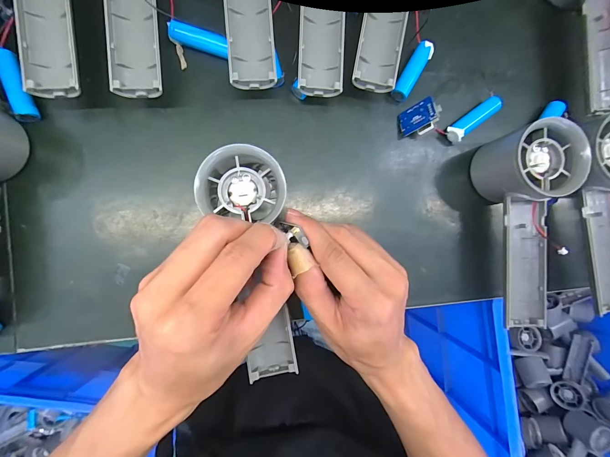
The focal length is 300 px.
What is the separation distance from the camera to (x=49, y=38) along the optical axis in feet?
0.694

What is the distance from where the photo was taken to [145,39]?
21.9 centimetres

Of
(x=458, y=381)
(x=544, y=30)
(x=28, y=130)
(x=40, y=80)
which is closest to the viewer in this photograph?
(x=40, y=80)

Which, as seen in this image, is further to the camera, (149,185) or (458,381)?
(458,381)

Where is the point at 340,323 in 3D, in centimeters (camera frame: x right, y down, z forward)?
(2.4, 6.4, 19.9)

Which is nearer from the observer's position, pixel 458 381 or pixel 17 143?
pixel 17 143

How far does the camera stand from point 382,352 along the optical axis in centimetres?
20.3

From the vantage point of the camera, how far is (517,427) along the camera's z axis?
36.6 centimetres

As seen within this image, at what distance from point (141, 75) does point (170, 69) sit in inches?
1.06

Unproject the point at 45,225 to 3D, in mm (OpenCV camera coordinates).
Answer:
(-203, -2, 233)

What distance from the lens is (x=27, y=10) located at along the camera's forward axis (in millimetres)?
204

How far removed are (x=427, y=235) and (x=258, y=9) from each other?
22.6 cm

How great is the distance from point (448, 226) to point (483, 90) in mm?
127

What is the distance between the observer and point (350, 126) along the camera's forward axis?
0.256m

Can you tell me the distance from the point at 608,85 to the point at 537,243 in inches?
6.19

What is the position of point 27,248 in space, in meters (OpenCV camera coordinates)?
(-0.215, 0.016, 0.230)

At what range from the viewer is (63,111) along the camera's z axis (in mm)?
233

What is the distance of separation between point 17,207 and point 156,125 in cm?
12.2

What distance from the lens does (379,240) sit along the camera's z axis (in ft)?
0.841

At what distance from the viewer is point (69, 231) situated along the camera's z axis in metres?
0.241

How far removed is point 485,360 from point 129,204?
48.1 cm

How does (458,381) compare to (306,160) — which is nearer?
(306,160)

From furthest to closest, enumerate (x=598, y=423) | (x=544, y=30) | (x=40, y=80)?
(x=598, y=423), (x=544, y=30), (x=40, y=80)
